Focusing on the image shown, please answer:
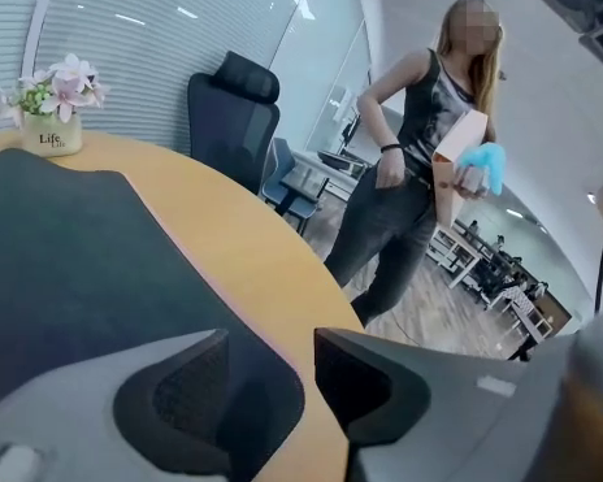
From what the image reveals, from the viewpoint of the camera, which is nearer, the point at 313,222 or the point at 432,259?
the point at 313,222

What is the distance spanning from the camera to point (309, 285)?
0.254m

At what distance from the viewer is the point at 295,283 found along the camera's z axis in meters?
0.242

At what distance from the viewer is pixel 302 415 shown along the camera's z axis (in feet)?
0.389

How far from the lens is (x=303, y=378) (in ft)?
0.478

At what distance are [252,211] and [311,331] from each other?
0.241 m

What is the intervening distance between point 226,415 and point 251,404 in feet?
0.061

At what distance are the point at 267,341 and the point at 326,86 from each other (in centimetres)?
236.6

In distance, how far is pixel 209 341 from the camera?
74 millimetres

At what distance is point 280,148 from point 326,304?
148.6 centimetres

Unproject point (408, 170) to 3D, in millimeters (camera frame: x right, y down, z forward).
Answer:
(364, -231, 614)

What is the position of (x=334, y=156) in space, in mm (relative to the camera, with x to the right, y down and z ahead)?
(329, -799, 1793)

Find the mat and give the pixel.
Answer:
[44, 286]

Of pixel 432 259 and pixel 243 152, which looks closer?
pixel 243 152

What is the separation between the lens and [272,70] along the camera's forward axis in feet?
3.256

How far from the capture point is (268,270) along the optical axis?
238 mm

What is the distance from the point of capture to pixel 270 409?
0.366ft

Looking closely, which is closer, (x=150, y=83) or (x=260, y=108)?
(x=150, y=83)
